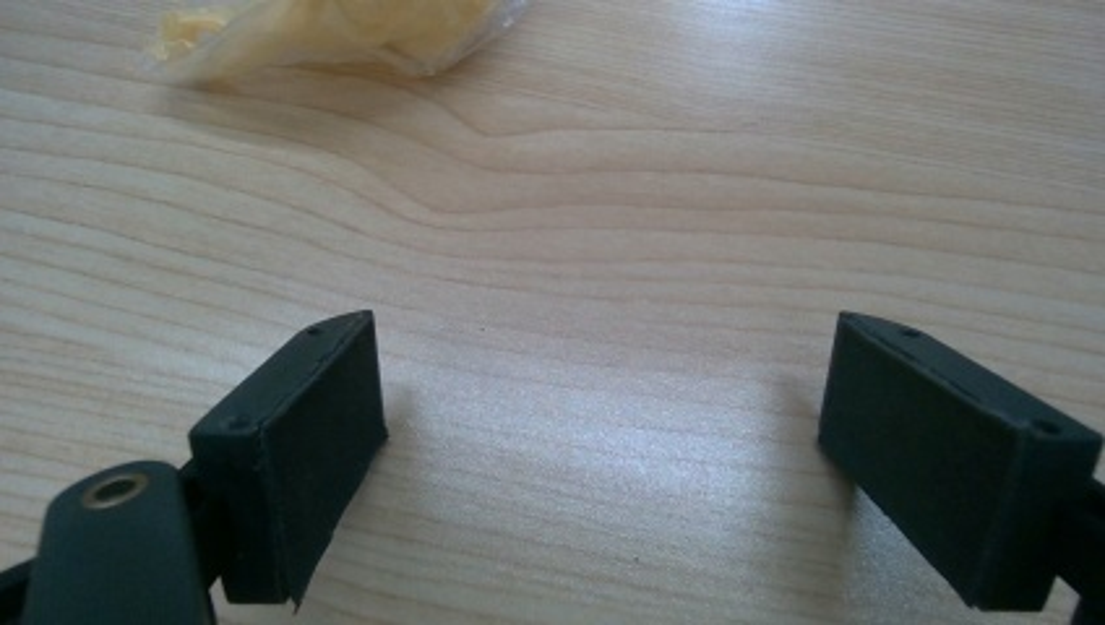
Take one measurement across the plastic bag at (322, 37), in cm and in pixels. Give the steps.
Real size ≈ 9.4 cm
Edges: (157, 42), (498, 33)
Size in the image = √((498 - 157)² + (42 - 33)²) = 341 px
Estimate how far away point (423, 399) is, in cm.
10.7
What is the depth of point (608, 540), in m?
0.096
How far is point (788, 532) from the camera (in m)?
0.096
